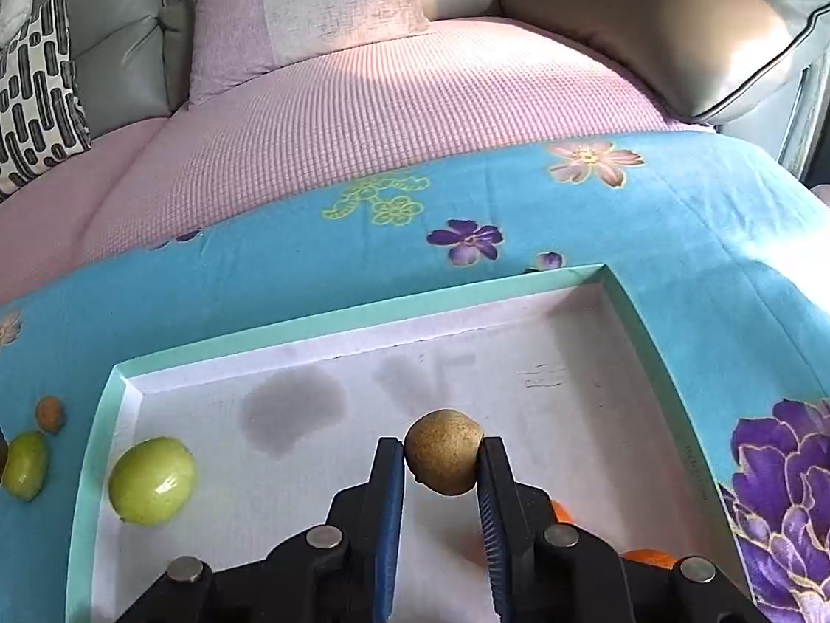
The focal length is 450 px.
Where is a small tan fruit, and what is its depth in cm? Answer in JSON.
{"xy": [443, 450], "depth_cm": 11.1}
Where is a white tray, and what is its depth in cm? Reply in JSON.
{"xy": [584, 374], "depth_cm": 21.5}
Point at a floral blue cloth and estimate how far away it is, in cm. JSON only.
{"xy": [290, 249], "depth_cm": 30.9}
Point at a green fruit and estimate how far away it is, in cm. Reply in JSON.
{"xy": [151, 479], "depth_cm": 17.3}
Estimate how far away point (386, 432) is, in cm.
21.2
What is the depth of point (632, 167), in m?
0.319
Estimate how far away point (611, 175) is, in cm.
31.4
